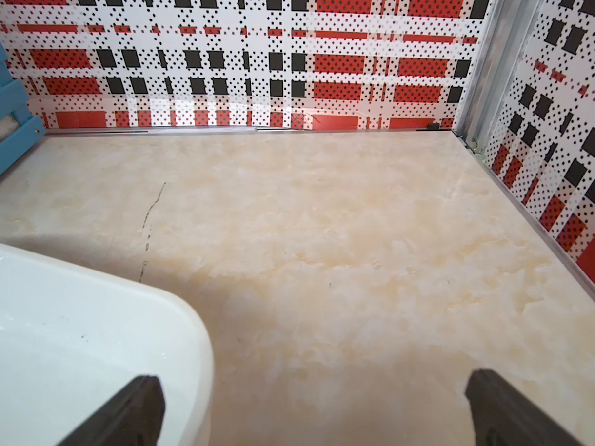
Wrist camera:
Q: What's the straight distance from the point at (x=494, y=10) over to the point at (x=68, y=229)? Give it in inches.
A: It's about 21 inches.
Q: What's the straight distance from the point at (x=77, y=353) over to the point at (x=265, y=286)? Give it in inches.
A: It's about 5 inches.
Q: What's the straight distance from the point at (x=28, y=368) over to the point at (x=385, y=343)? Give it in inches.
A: It's about 9 inches.
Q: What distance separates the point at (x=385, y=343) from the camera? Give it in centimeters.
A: Roughly 22 centimeters.
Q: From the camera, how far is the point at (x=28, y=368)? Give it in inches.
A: Roughly 8 inches from the viewpoint.
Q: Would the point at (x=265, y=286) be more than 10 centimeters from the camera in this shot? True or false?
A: true
